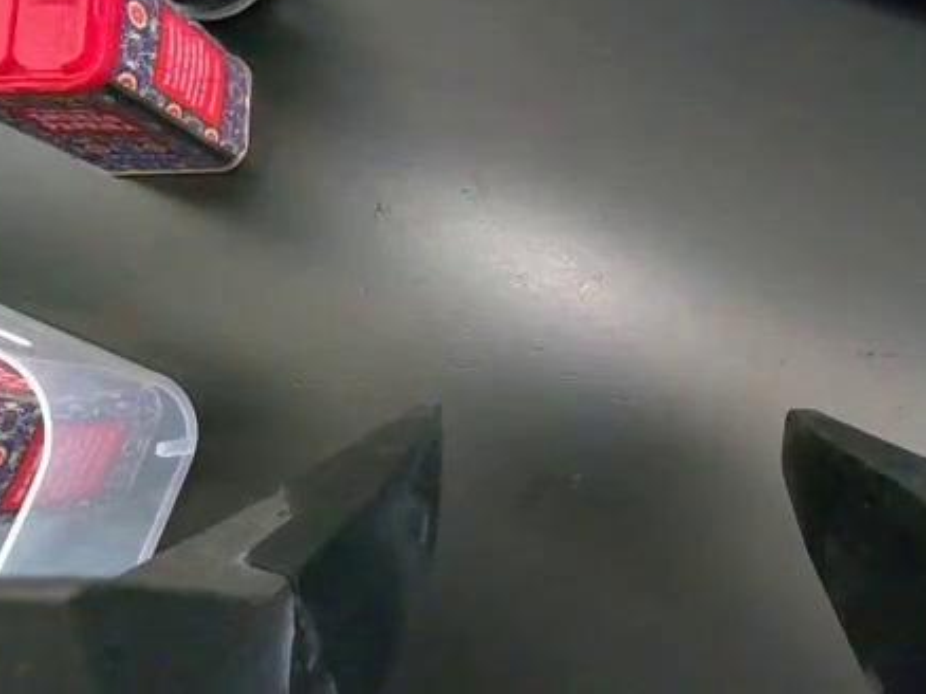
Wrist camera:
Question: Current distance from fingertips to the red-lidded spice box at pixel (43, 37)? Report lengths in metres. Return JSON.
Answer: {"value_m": 0.200}

